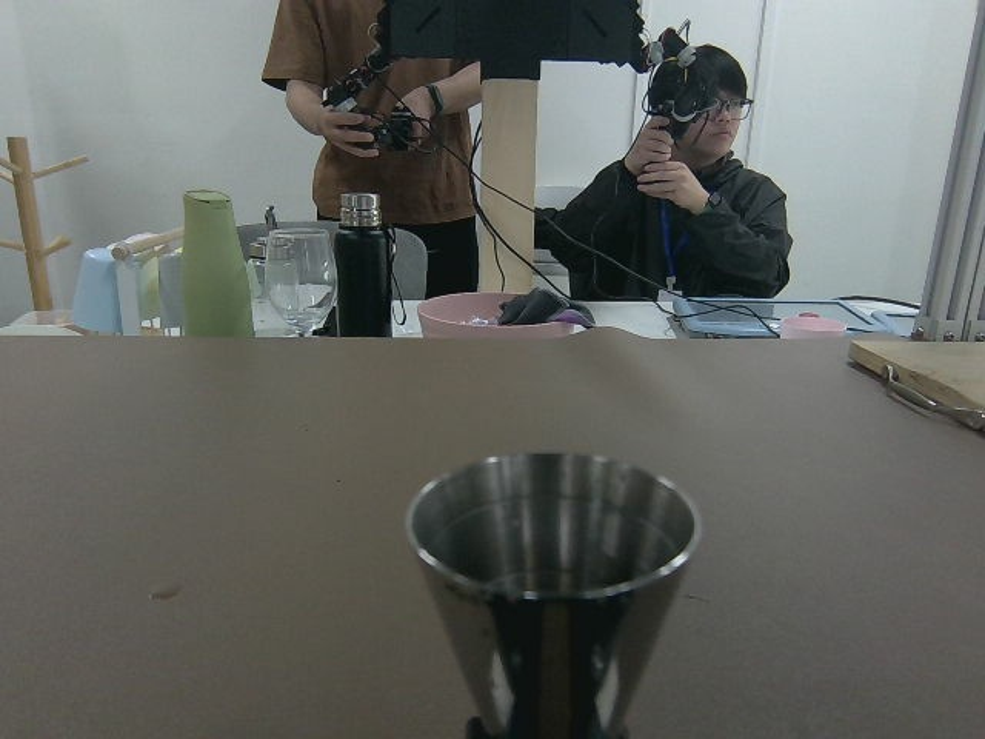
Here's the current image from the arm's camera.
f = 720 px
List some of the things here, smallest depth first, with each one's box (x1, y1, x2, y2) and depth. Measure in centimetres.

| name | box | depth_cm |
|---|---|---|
| wooden cutting board | [850, 340, 985, 410] | 55.8 |
| clear wine glass | [265, 228, 337, 337] | 75.9 |
| dark gray cloth | [499, 288, 594, 328] | 81.1 |
| light blue cup | [72, 246, 122, 334] | 81.6 |
| black thermos bottle | [334, 192, 392, 337] | 88.3 |
| pink bowl | [780, 314, 846, 339] | 91.0 |
| pink bowl | [417, 293, 576, 339] | 92.9 |
| wooden mug rack | [0, 137, 88, 311] | 100.0 |
| blue tray | [673, 296, 893, 337] | 115.2 |
| gray chair | [237, 220, 428, 300] | 142.2 |

